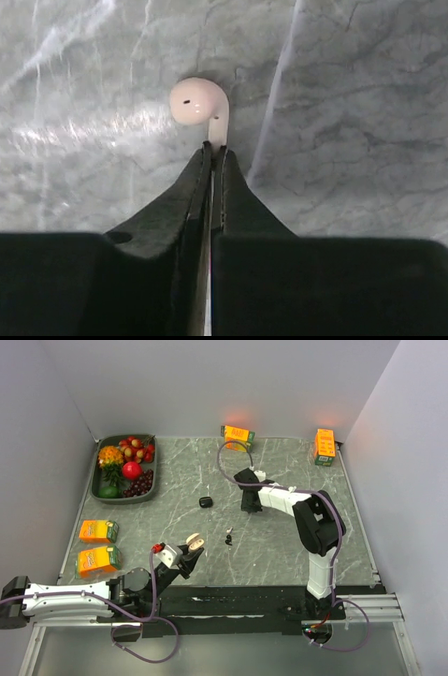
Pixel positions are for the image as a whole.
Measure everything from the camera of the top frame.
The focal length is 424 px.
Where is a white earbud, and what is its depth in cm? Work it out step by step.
Pixel: (199, 102)
Edge pixels: (174, 87), (227, 125)
Size in the image = √((227 - 174)² + (125 - 87)²) = 65 px
Real size ≈ 2.3 cm
Distance from the camera = focal length · real size / size in the image = 424 · 2.3 / 65 = 15.0 cm
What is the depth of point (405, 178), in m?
0.151
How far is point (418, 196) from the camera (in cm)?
15.3
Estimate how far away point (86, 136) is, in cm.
15.2
